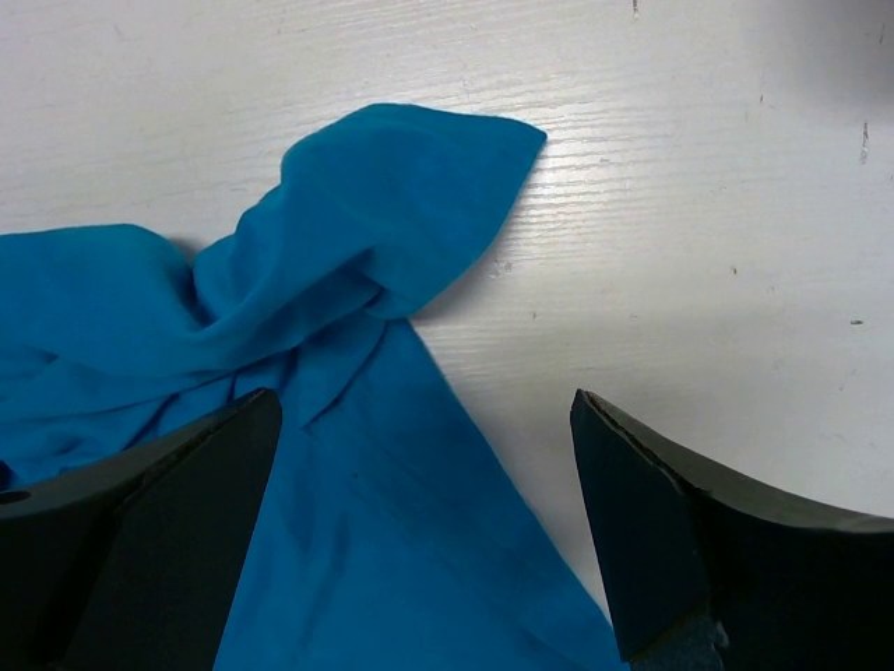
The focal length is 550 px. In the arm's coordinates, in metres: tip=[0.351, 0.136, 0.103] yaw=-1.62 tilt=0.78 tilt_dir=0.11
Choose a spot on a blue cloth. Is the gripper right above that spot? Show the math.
Blue cloth: at (401, 558)
Spot straight below the gripper: (465, 357)
Error right in the picture ≈ -0.028 m
Error up in the picture ≈ -0.096 m
Picture right, in the arm's axes = (cos(yaw), sin(yaw)) = (cos(-1.62), sin(-1.62)) = (-0.049, -0.999)
Picture up, in the arm's axes = (-sin(yaw), cos(yaw)) = (0.999, -0.049)
Move = error right × picture right + error up × picture up = -0.028 × (-0.049, -0.999) + (-0.096) × (0.999, -0.049) = (-0.095, 0.033) m
Goal = tip + move = (0.351, 0.136) + (-0.095, 0.033) = (0.256, 0.169) m
Distance to move = √((-0.095)² + 0.033²) = 0.101 m
Lined up (within 0.02 m)? 0.101 ≥ 0.02, so no
